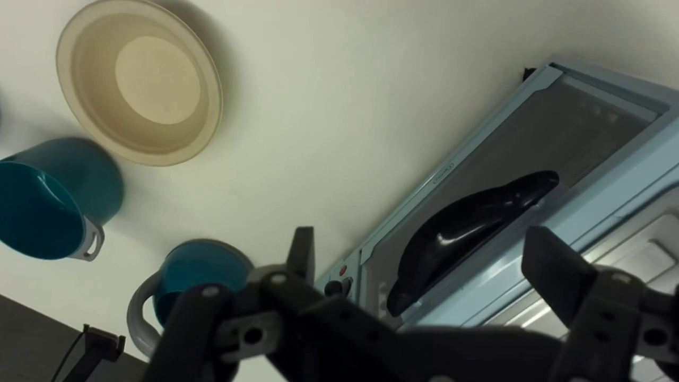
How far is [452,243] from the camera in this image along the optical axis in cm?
24.0

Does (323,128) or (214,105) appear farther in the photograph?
(323,128)

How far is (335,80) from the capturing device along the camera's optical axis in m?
0.39

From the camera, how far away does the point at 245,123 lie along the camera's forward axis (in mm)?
414

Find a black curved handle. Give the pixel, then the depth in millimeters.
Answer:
(466, 230), 236 millimeters

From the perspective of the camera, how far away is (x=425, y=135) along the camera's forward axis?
404 millimetres

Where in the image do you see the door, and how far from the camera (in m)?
(578, 122), 0.248 m

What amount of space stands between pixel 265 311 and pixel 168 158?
33.0 cm

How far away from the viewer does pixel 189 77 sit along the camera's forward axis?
1.302 feet

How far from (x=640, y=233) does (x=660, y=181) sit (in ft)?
0.10

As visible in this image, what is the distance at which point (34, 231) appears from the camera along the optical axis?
43.4cm

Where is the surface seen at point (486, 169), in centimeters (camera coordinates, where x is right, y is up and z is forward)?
(11.5, 1.8, 31.0)

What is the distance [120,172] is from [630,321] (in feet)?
1.61

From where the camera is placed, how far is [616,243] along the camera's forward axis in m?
0.21

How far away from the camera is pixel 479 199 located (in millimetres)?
234

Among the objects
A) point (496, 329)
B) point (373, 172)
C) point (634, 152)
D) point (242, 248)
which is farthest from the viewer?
point (242, 248)

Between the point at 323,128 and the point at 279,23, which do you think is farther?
the point at 323,128

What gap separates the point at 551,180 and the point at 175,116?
0.36 metres

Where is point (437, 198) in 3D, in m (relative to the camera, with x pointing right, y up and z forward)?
(0.087, -0.006, 0.353)
